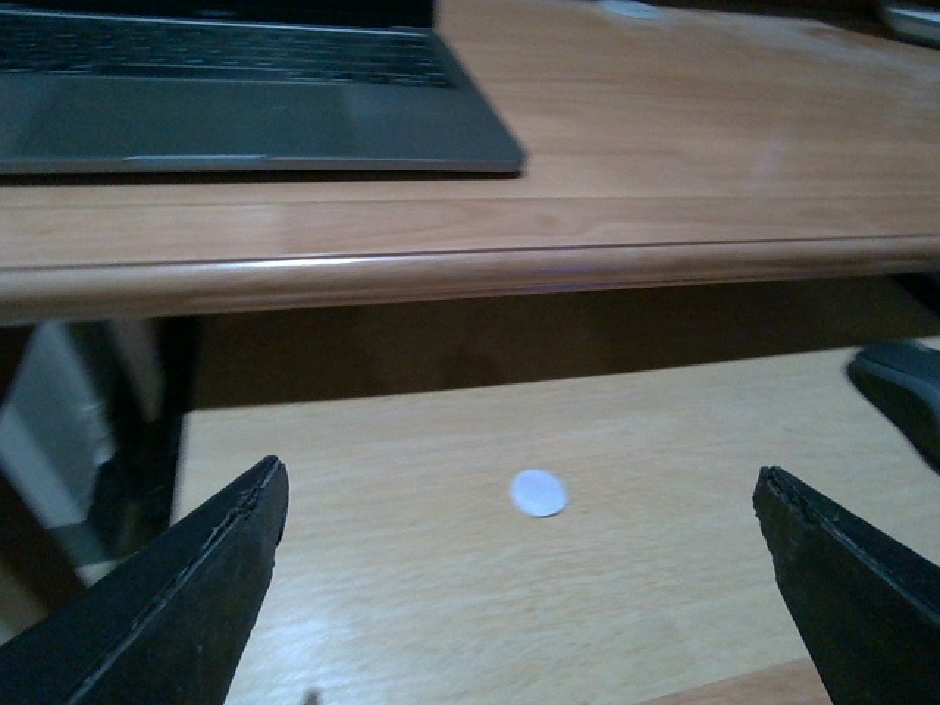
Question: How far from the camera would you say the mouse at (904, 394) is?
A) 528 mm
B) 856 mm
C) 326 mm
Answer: C)

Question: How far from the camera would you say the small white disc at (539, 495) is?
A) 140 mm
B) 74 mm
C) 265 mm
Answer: C)

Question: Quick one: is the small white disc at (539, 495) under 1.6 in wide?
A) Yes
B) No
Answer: A)

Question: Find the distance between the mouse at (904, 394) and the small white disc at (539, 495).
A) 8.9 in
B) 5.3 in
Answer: A)

